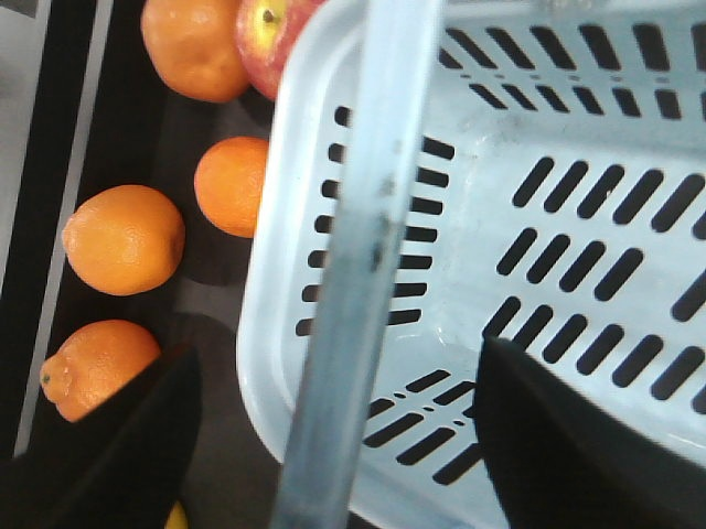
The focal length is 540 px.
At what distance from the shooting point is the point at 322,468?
0.279 feet

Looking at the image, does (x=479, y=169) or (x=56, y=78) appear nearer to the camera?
(x=479, y=169)

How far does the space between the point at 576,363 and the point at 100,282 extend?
13.67 inches

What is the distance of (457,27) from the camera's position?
0.196 meters

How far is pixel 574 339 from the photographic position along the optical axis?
0.289 meters

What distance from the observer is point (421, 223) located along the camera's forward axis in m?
0.301

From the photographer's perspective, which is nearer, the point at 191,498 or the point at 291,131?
the point at 291,131

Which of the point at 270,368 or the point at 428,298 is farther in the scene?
the point at 428,298

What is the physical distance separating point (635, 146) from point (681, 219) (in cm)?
4.2

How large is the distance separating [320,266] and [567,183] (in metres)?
0.145

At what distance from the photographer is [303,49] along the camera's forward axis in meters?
0.210

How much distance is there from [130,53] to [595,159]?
1.229ft

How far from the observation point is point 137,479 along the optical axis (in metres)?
0.083

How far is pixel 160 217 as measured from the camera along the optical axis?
43.6 centimetres

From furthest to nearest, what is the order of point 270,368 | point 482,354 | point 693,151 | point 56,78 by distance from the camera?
point 56,78
point 693,151
point 270,368
point 482,354

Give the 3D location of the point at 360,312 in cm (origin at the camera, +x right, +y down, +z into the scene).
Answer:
(0.3, 1.1, 8.2)

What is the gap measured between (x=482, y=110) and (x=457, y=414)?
155 mm

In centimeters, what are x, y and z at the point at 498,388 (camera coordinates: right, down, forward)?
(3.0, 2.8, 10.5)

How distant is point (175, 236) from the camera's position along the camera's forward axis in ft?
1.471

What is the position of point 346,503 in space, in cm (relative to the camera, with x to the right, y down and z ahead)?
(0.1, 4.2, 8.7)

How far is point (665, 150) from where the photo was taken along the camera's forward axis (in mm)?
264

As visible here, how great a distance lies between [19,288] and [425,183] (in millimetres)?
452

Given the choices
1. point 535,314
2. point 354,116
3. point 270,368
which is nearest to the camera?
point 354,116
